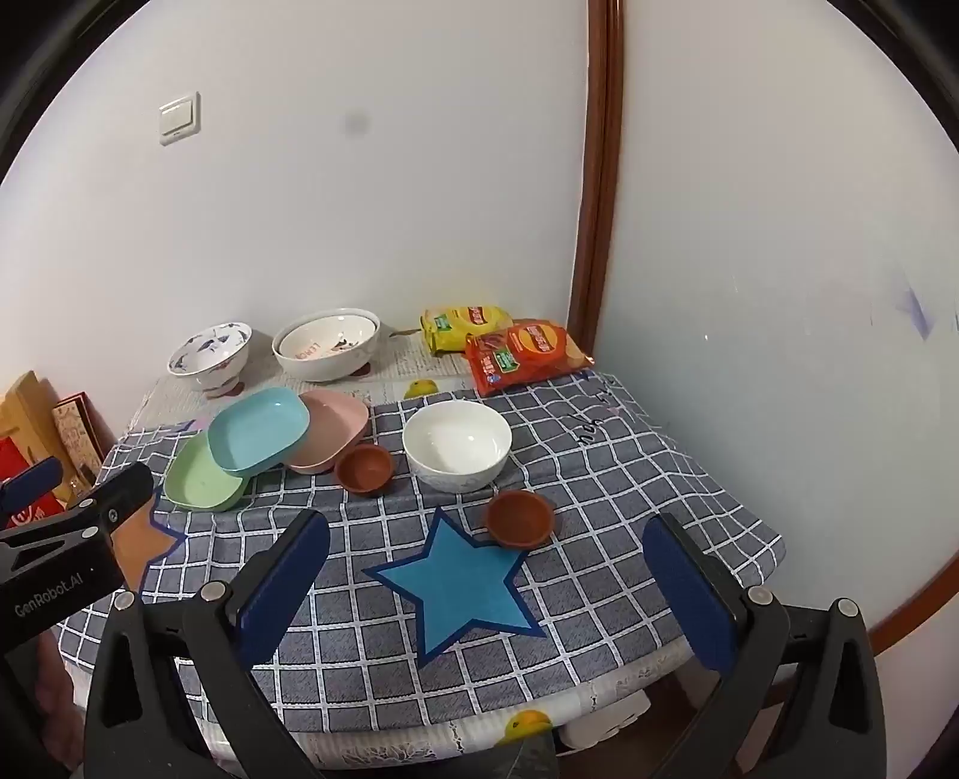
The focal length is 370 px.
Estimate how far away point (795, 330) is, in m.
0.34
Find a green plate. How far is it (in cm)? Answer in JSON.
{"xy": [198, 485], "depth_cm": 38.3}
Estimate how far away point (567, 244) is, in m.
0.73
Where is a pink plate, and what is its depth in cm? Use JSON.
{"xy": [337, 417], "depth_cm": 49.7}
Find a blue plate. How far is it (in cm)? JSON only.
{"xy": [251, 436], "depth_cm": 41.9}
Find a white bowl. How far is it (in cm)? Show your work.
Pixel: (457, 444)
Endpoints: (403, 446), (509, 446)
Size in the image = 509 - 403 = 106 px
True size ~ 11.9 cm
Depth = focal length * true size / size in the image = 370 * 11.9 / 106 = 41.5 cm
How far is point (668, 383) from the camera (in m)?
0.61
